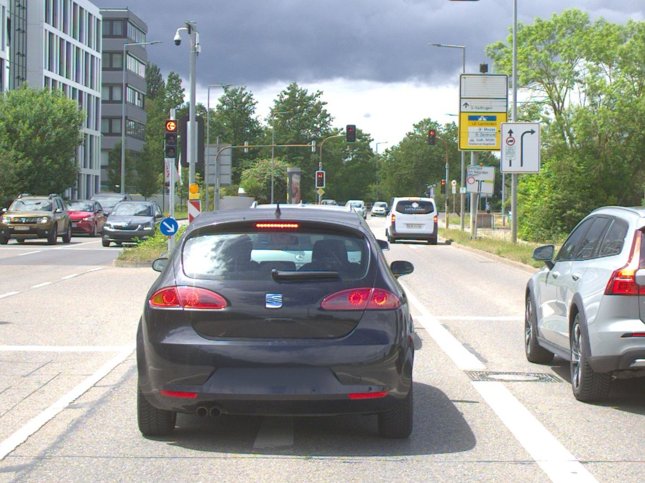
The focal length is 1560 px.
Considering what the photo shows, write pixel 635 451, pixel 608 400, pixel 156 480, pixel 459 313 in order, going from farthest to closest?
pixel 459 313 → pixel 608 400 → pixel 635 451 → pixel 156 480

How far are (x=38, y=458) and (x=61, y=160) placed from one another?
179 feet

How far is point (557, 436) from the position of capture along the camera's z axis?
10148 mm

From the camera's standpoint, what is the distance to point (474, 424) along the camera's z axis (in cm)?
1070

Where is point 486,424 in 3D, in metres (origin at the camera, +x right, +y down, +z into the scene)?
(1.13, 1.26, 10.77)

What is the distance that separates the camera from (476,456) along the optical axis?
9.35 metres

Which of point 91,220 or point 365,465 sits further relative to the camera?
point 91,220

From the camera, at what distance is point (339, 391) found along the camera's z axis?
9.11m

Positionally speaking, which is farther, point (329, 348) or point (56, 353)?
point (56, 353)

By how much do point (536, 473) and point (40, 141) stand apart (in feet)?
184

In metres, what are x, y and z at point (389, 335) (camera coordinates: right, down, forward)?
(0.40, 0.56, 9.27)

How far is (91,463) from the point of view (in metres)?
8.88

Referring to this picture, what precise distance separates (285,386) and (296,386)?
0.06 meters

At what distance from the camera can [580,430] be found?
10.5m

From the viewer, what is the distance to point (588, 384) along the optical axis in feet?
38.4

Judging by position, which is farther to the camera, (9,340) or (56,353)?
(9,340)

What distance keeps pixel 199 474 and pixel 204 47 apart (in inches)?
1356

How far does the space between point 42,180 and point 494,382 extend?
170ft

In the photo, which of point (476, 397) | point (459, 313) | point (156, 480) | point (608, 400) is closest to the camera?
point (156, 480)

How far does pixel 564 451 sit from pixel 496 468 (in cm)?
81

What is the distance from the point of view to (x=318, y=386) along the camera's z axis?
9093mm

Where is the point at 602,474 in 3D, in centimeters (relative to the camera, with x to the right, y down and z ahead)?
(159, 132, 884)

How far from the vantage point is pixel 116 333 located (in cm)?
1740
